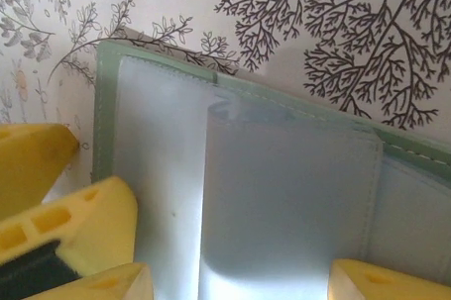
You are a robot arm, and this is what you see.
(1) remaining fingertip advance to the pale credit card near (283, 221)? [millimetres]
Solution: 8mm
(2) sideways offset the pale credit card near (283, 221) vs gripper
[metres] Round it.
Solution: 0.01m right
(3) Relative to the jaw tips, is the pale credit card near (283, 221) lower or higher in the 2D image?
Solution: higher
